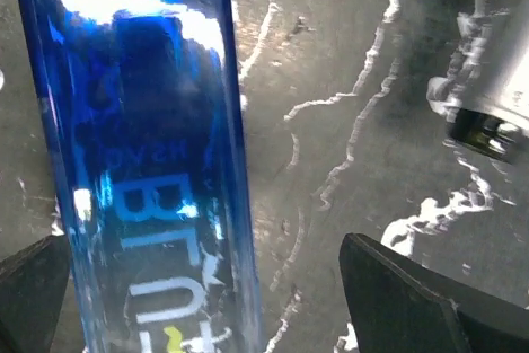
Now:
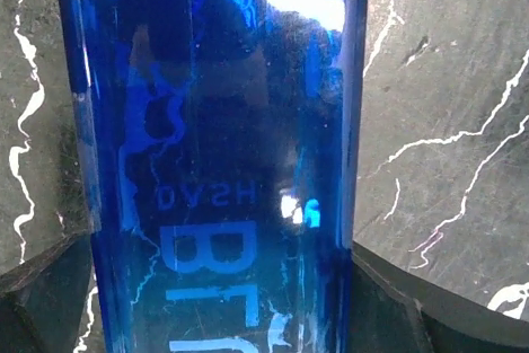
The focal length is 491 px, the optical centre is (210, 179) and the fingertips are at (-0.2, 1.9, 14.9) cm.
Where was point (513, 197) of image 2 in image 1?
[387, 145]
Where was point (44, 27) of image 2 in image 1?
[2, 25]
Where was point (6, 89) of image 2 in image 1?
out of view
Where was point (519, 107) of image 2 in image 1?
[379, 72]
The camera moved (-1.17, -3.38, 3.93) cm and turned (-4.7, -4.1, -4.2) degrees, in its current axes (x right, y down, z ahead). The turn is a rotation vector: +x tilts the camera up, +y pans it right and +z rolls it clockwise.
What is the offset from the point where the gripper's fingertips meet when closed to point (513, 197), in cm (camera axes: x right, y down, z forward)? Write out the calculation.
Match in image 1: (387, 145)
Lens distortion: small
Corrected for the turn = (387, 145) rotated by (4.7, 4.1, 4.2) degrees = (433, 118)
Parallax in x = 433 - 513 = -80 px
Pixels from centre = 433 - 210 = 223 px
Depth = (focal length × move right - pixels from centre × move ahead) / parallax = (491 × (-1.17) - 223 × 3.93) / (-80) = (-574.47 - 876.39) / (-80) = -1450.86 / (-80) = 18.1 cm
Right of the camera = (x - centre x) × depth / focal length = (513 - 210) × 18.1 / 491 = 11.2 cm
Down from the camera = (y - centre y) × depth / focal length = (197 - 179) × 18.1 / 491 = 0.7 cm
From the fingertips = (right, down, depth) - fingertips = (11.2, 0.7, 18.1) - (-0.2, 1.9, 14.9) = (11.4, -1.2, 3.2) cm
Between the fingers? no
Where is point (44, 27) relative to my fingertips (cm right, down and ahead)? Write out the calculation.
Match in image 1: (2, 25)
Lens distortion: small
Corrected for the turn = (2, 25) rotated by (4.7, 4.1, 4.2) degrees = (50, -29)
Parallax in y = -29 - 27 = -56 px
Pixels from centre = -29 - 179 = -208 px
Depth = (focal length × move down - pixels from centre × move ahead) / parallax = (491 × (-3.38) - (-208) × 3.93) / (-56) = (-1659.58 - (-817.44)) / (-56) = -842.14 / (-56) = 15.0 cm
Right of the camera = (x - centre x) × depth / focal length = (44 - 210) × 15.0 / 491 = -5.1 cm
Down from the camera = (y - centre y) × depth / focal length = (27 - 179) × 15.0 / 491 = -4.6 cm
From the fingertips = (right, down, depth) - fingertips = (-5.1, -4.6, 15.0) - (-0.2, 1.9, 14.9) = (-4.9, -6.5, 0.1) cm
Between the fingers? no
